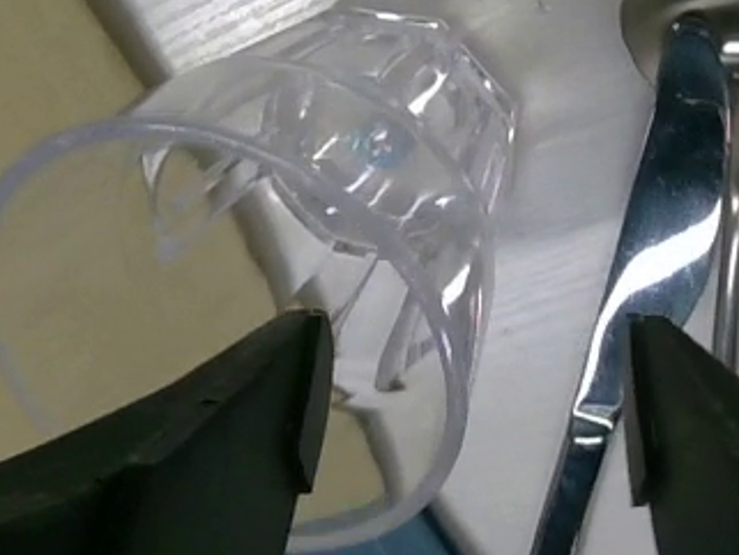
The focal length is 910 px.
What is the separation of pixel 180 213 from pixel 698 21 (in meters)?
0.139

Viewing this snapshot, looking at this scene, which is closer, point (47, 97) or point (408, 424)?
point (47, 97)

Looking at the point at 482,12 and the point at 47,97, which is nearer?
the point at 482,12

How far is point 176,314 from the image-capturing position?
0.264 meters

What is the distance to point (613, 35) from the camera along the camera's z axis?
0.184 metres

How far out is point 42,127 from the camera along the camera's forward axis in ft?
0.810

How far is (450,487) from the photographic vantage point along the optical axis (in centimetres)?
27.1

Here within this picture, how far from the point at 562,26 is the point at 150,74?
0.103 meters

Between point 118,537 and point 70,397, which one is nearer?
point 118,537

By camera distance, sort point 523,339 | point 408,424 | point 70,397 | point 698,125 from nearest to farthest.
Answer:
1. point 698,125
2. point 523,339
3. point 408,424
4. point 70,397

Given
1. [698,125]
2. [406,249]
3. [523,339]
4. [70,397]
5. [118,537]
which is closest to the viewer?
[118,537]

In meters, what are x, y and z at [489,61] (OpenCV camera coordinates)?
(0.027, -0.048, 0.197)

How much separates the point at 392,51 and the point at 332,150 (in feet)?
0.085

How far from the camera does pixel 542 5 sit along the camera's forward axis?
0.610ft

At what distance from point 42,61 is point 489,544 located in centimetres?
18.5

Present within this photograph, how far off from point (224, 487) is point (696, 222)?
0.131 meters

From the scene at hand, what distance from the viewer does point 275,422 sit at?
129 mm

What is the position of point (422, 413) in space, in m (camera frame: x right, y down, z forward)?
(0.016, 0.038, 0.259)

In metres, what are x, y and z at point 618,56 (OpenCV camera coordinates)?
(0.053, -0.047, 0.186)

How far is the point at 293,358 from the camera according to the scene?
13.9cm

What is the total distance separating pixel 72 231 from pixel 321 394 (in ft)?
0.415

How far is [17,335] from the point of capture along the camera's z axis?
0.950 ft

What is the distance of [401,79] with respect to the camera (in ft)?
0.660
